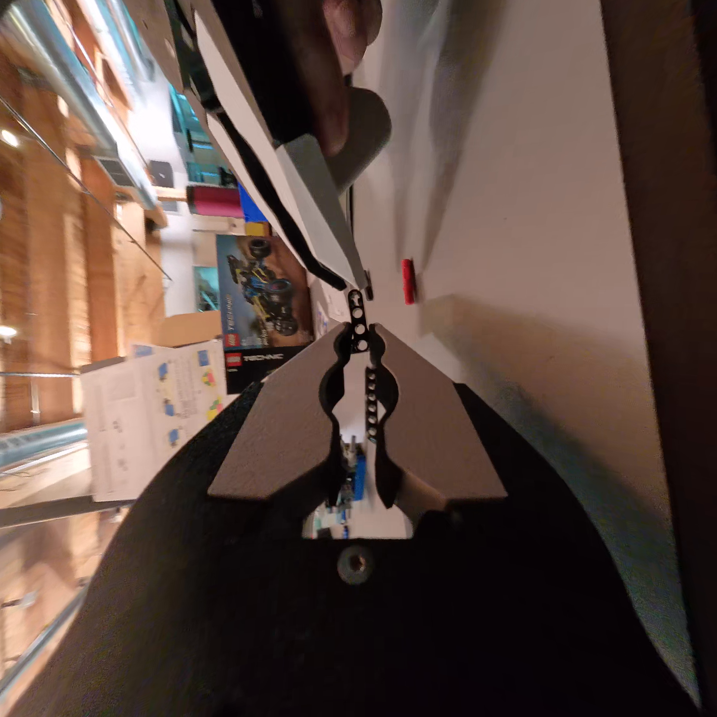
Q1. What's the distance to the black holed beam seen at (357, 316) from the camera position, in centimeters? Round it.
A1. 15 centimeters

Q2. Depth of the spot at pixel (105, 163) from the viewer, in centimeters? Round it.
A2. 438 centimeters

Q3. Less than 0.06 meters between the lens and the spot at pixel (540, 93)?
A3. no

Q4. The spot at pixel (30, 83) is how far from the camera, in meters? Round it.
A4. 3.74 meters

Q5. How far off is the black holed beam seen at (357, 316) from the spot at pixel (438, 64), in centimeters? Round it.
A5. 11 centimeters

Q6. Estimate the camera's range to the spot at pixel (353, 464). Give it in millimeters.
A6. 263 millimeters

